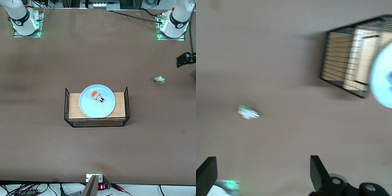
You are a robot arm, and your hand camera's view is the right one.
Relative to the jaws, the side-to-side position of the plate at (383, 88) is 29.5 centimetres to the right.
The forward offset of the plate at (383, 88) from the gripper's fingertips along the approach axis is 25.2 centimetres.
